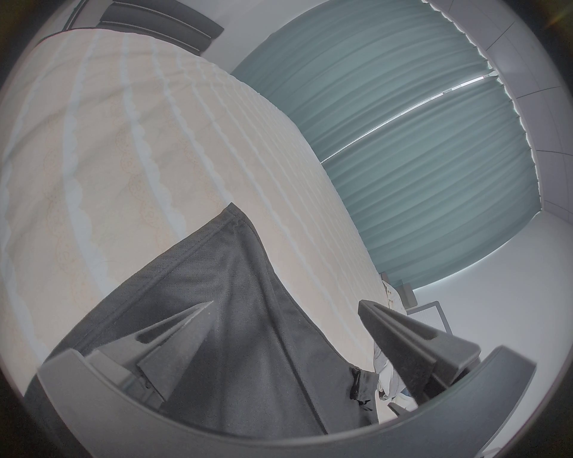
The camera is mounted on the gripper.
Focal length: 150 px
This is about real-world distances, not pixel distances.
The distance from the spot at (x=193, y=236) to the spot at (x=163, y=246) is 0.029 meters.
The camera sees the spot at (x=163, y=246) at a depth of 0.108 meters.
A string stretched from the spot at (x=287, y=312) to the spot at (x=337, y=310) would measure 0.184 meters.
In this image, the depth of the spot at (x=392, y=216) is roughly 1.275 meters.
Between the spot at (x=155, y=129) and the spot at (x=362, y=336), the nearer to the camera turns out to be the spot at (x=155, y=129).
